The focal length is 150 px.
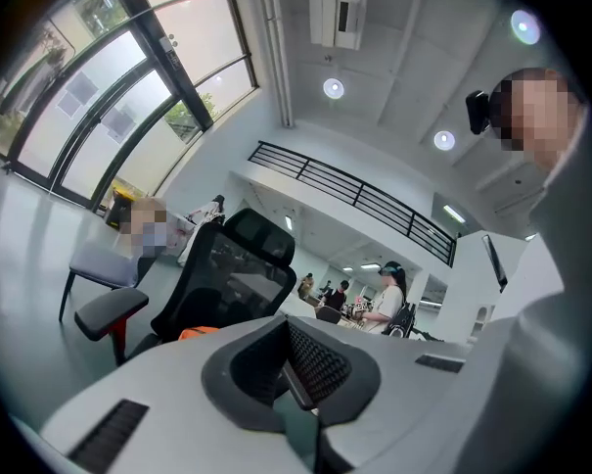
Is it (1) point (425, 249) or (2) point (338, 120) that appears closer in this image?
(1) point (425, 249)

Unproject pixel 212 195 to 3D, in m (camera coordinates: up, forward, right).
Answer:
(1.034, 3.244, -2.028)

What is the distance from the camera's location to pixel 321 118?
373.3 cm

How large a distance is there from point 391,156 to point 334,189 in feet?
6.871

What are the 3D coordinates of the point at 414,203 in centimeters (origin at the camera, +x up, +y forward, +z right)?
(87.4, 321.0, 304.1)

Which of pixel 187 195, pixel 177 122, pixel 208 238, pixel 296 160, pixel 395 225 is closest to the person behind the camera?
pixel 208 238

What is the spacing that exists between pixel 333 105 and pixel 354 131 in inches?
46.27

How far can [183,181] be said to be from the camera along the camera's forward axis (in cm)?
234.4

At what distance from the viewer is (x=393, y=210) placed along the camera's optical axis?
3.156m

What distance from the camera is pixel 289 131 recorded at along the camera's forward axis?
3.865 metres

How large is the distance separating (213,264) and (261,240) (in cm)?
23.9

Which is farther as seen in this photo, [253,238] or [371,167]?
[371,167]

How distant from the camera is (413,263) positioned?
8.988ft

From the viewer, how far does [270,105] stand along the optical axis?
322.2 cm

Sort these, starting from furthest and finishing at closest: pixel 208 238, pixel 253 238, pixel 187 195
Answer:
pixel 187 195
pixel 253 238
pixel 208 238

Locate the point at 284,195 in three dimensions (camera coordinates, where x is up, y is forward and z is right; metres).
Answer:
(0.925, 3.197, -0.256)

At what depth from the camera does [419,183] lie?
3316 mm

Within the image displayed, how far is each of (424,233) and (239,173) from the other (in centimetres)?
476.2

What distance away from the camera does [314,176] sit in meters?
3.417

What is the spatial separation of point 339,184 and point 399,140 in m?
2.648

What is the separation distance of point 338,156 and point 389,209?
1.863 meters

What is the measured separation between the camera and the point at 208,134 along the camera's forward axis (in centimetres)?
234.9

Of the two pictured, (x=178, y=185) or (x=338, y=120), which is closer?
(x=178, y=185)
